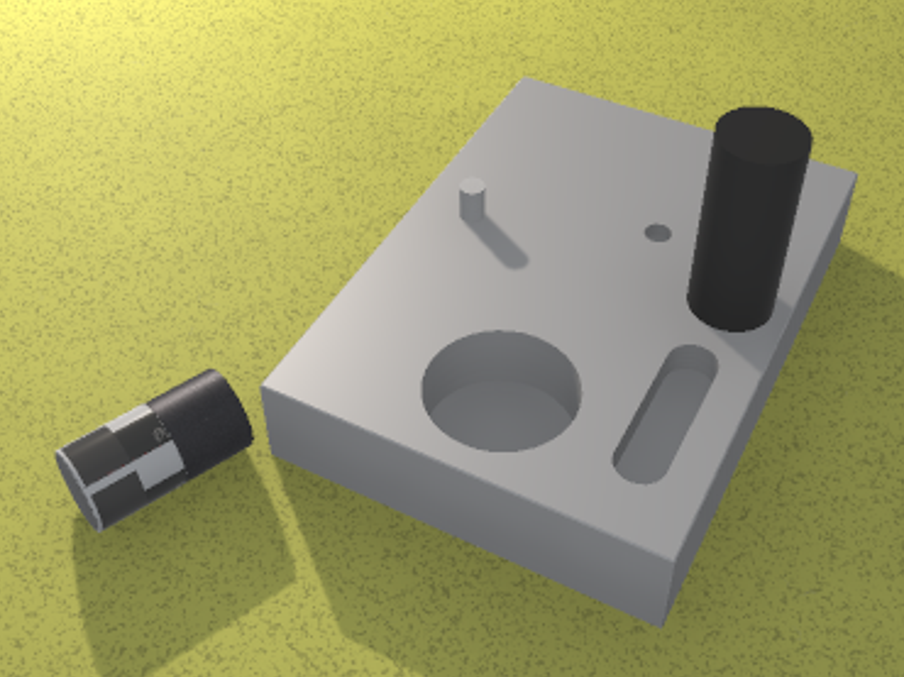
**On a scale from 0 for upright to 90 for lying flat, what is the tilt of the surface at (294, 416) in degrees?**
0°

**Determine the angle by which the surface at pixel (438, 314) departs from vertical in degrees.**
90°

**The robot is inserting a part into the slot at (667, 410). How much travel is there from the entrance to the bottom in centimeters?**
1 cm

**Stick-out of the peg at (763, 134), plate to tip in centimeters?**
6 cm

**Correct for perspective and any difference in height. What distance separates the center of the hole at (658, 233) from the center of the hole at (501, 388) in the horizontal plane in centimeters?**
8 cm

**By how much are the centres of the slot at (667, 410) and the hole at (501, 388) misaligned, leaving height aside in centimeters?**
5 cm

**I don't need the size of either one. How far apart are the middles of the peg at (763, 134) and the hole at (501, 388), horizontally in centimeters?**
8 cm

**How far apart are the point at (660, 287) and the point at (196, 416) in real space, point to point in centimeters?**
14 cm

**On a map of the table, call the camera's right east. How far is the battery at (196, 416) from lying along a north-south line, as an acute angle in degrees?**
52°

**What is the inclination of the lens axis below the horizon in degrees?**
47°

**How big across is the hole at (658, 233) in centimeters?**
1 cm

